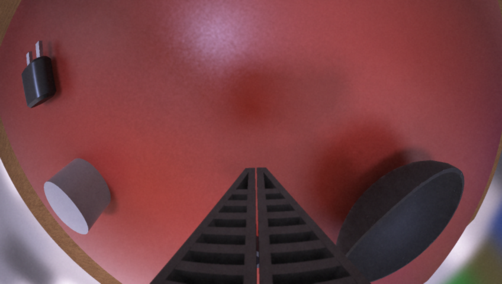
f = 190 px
How far am I from the plug, measured at the fingertips?
A) 168 mm
B) 90 mm

A) 168 mm

How far am I from the bowl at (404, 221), measured at the fingertips?
A) 180 mm
B) 270 mm

A) 180 mm

How far am I from the cylinder, measured at the fingertips?
A) 32 mm
B) 52 mm
C) 133 mm
D) 83 mm

C) 133 mm

